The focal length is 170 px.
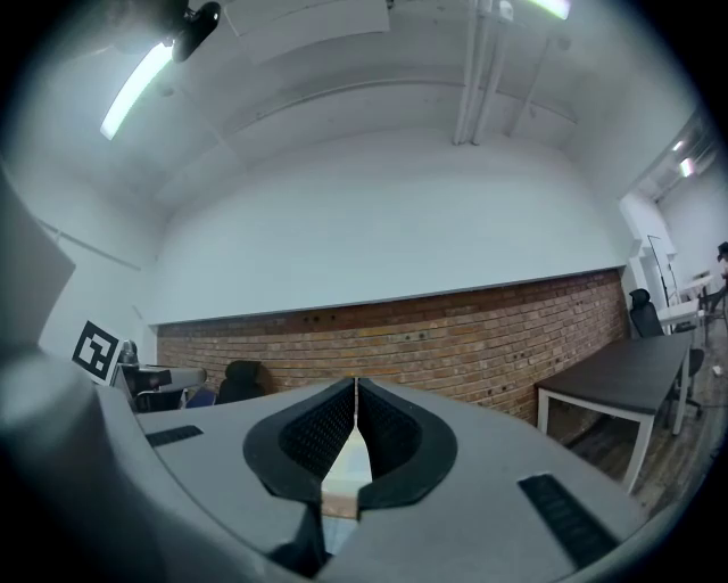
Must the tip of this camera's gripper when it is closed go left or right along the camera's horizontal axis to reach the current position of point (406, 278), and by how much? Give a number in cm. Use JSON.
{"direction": "right", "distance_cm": 25.6}

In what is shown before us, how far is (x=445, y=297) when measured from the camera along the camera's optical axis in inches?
40.03

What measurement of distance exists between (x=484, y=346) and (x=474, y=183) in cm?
117.0

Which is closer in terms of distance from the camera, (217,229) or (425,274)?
(425,274)

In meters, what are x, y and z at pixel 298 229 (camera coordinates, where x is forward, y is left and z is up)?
(1.133, 0.449, 0.457)

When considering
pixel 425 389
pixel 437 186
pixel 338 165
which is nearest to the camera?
pixel 425 389

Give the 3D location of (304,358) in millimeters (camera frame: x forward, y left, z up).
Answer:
(1056, 378, -420)

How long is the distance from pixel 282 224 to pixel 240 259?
428 mm

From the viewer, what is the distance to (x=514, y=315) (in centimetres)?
91.0

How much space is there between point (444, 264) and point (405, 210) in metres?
0.446

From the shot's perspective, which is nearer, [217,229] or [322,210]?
[322,210]

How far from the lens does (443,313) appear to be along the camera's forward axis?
3.269 ft

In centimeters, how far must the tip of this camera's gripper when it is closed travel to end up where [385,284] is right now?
86.2

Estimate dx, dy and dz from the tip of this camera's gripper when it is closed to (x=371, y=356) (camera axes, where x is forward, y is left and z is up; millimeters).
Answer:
(892, -63, -327)

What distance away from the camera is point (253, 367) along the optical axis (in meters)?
0.946

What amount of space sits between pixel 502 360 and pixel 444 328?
44.4cm

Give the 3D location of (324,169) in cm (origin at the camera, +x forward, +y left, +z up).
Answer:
(125.7, 31.7, 106.2)

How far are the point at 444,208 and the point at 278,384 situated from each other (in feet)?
5.368

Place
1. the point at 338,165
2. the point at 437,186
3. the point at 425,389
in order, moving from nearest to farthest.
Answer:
the point at 425,389, the point at 437,186, the point at 338,165

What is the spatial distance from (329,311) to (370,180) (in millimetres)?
1008

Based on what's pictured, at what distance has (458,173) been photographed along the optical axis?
1075 mm

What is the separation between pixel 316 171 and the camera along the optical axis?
1.264 m

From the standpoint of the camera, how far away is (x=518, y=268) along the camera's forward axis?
2.785 ft

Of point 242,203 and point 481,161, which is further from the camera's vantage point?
point 242,203

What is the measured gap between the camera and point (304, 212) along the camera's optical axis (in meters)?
1.165

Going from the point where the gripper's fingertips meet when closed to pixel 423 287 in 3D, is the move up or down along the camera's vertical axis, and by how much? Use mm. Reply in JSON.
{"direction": "up", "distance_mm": 89}

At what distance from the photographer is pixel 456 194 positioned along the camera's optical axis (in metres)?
1.030
